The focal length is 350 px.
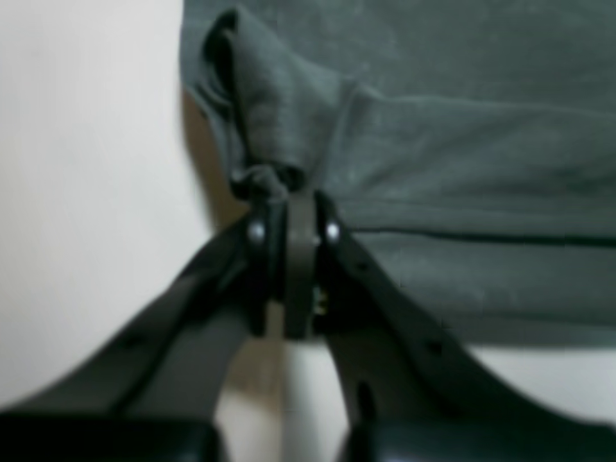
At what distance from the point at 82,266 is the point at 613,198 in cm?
22.9

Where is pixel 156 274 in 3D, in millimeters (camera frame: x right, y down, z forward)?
(-61, 17, 136)

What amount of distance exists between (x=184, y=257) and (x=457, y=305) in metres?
0.109

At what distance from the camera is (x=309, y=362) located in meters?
0.139

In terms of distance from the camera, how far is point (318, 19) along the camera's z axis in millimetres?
156

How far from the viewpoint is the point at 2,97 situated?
0.139 meters

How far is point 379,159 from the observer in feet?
0.471

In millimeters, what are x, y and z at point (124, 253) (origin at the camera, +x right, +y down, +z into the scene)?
(-74, 9, 136)

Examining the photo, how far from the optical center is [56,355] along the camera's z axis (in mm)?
130

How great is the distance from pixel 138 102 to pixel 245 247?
0.095 meters

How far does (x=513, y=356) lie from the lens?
150mm

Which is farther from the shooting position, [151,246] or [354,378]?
[151,246]

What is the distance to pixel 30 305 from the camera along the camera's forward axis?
131 millimetres

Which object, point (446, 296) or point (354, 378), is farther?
point (446, 296)

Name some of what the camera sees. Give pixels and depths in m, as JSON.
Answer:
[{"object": "t-shirt", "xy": [509, 160], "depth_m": 0.156}]

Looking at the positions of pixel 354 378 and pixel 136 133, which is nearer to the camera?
pixel 354 378

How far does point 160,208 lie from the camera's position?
139 millimetres
